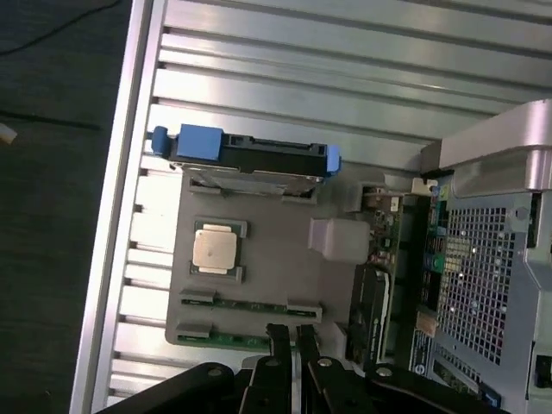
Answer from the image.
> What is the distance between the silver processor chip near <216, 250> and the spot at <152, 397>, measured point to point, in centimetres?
around 26.3 cm
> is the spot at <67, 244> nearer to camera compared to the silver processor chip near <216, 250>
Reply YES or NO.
NO
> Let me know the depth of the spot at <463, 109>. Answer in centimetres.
around 38.2 cm
